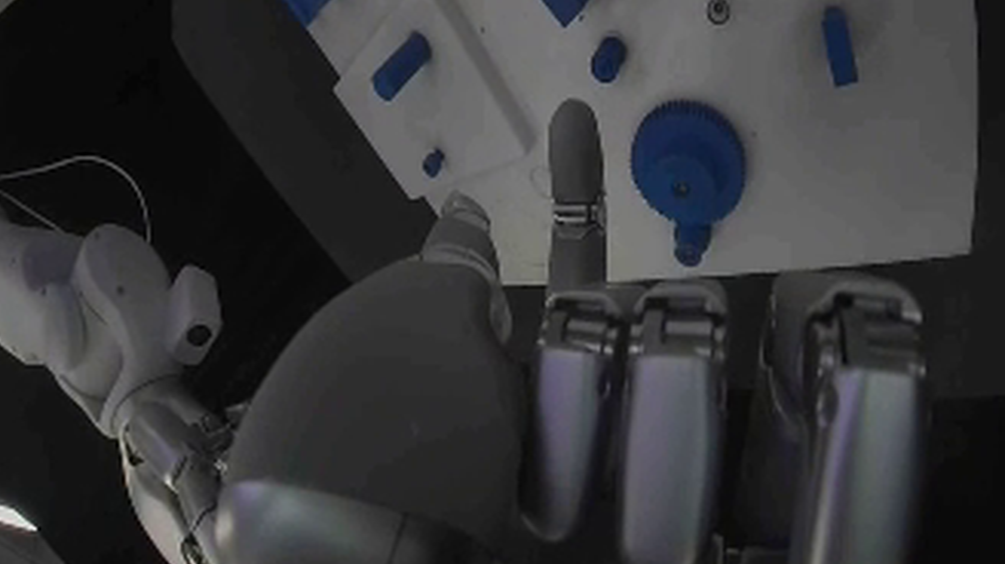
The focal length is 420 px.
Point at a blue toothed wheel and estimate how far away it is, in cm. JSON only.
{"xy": [687, 157], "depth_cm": 18.2}
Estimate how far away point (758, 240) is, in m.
0.21
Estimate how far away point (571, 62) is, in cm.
20.8
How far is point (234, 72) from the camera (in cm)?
43.6
